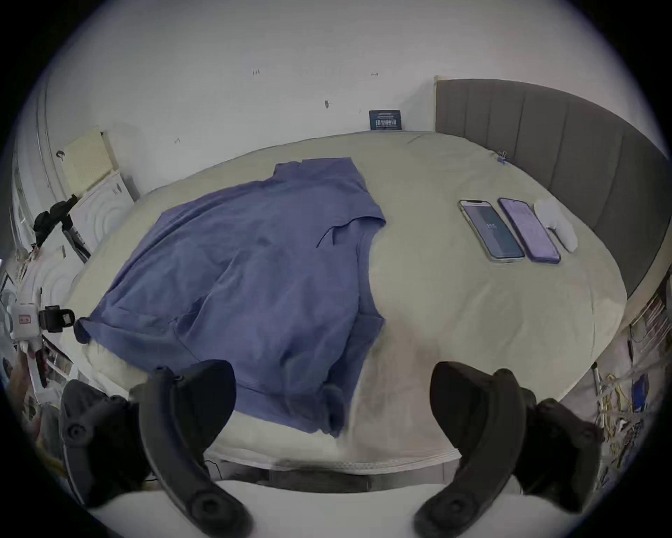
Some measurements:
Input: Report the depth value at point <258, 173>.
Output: Depth: 21.1 inches.
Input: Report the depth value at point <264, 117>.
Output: Depth: 32.5 inches.
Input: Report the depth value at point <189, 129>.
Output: Depth: 30.9 inches.
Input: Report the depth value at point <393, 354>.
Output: Depth: 6.4 inches.
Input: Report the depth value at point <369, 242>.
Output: Depth: 10.0 inches.
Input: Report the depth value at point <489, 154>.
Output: Depth: 16.2 inches.
